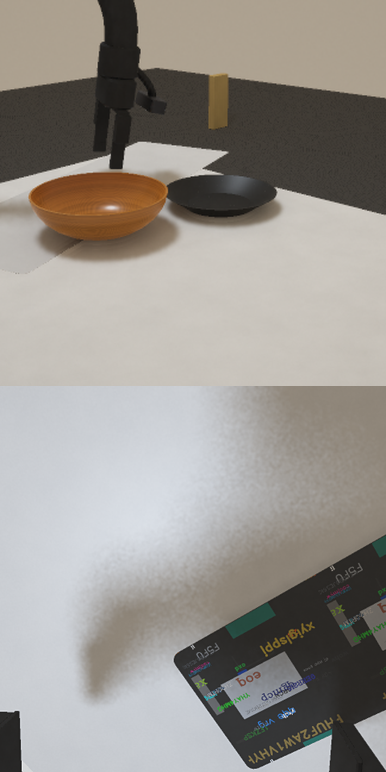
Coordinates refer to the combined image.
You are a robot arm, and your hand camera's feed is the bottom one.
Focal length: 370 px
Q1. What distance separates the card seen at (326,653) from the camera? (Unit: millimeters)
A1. The card seen at (326,653) sits about 120 mm away.

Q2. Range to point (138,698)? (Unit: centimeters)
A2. Maybe 13.7 cm.

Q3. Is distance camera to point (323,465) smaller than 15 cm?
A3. Yes.

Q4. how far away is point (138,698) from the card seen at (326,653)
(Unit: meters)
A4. Close to 0.070 m.

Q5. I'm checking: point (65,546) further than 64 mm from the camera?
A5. Yes.

